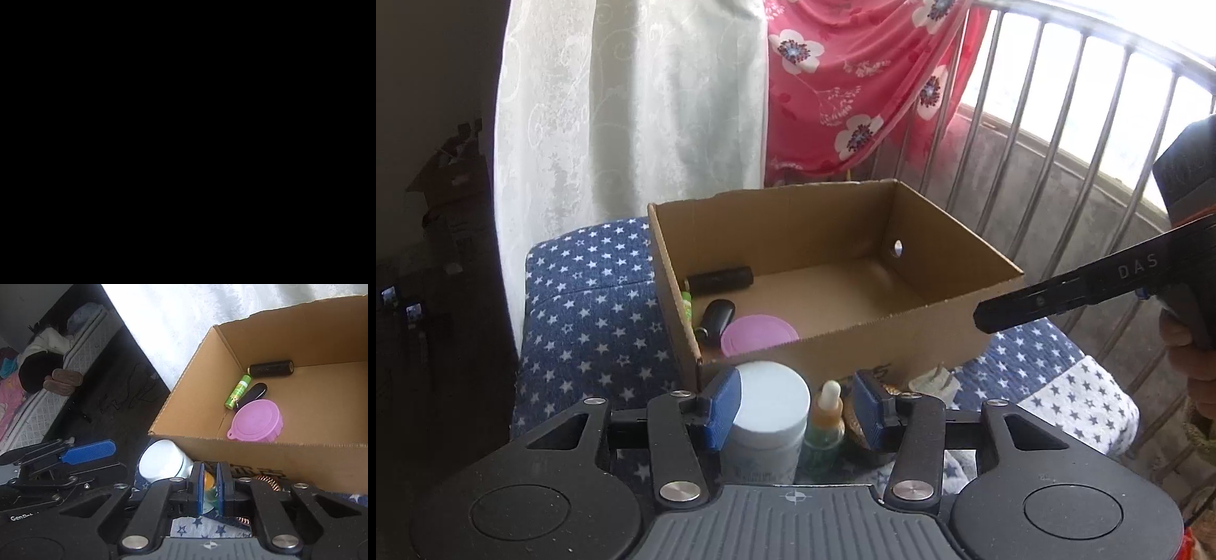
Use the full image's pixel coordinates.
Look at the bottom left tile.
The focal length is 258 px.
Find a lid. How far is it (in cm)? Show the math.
Position in the image: (256, 421)
Edges: (232, 420), (283, 420)
Size in the image = 283 - 232 = 51 px
True size ~ 7.2 cm
Distance = focal length * true size / size in the image = 258 * 7.2 / 51 = 36.4 cm
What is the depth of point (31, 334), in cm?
275.2
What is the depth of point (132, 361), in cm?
211.1
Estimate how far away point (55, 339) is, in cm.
170.7
